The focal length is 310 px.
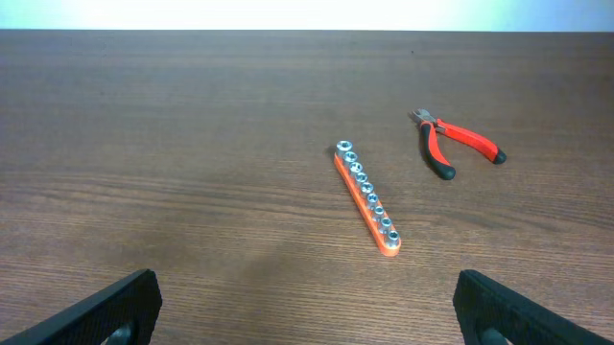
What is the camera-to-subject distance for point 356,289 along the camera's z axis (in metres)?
0.229

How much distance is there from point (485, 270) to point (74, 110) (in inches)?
19.79

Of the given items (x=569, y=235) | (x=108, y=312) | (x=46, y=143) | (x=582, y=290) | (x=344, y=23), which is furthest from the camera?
(x=344, y=23)

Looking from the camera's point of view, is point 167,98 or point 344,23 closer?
point 167,98

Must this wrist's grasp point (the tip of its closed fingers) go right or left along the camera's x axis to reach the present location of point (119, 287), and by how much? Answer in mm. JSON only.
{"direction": "left", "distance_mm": 47}

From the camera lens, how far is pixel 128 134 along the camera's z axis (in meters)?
0.370

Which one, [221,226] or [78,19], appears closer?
[221,226]

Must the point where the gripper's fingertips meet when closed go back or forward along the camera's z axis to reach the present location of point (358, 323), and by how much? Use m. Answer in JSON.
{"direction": "forward", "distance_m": 0.117}

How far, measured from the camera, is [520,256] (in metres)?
0.243

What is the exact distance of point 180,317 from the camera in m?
0.219

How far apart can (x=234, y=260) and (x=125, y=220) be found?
11.4cm

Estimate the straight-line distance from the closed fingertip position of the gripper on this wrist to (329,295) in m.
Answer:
0.145

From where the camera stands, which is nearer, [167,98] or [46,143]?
[46,143]

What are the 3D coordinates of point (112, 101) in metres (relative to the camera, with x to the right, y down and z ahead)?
(-0.262, -0.096, 0.423)

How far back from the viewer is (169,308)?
22.4 centimetres

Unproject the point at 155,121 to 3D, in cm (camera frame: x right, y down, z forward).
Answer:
(-18.5, -6.3, 38.7)

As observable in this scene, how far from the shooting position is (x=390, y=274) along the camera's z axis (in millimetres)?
237

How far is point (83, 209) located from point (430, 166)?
1.111 ft

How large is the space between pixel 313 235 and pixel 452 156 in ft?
0.571

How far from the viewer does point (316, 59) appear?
488 millimetres

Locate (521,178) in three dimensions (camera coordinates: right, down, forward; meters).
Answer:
(0.211, 0.007, 0.300)

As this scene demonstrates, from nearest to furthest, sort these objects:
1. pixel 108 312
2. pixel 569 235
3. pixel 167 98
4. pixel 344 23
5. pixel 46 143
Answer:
pixel 108 312
pixel 569 235
pixel 46 143
pixel 167 98
pixel 344 23

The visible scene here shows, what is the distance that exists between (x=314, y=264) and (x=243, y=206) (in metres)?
0.087

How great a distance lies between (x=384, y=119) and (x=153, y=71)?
1.172 ft

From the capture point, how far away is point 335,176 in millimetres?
310

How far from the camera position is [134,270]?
0.246 meters

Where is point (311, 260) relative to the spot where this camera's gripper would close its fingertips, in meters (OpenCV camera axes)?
(0.006, 0.036, 0.153)
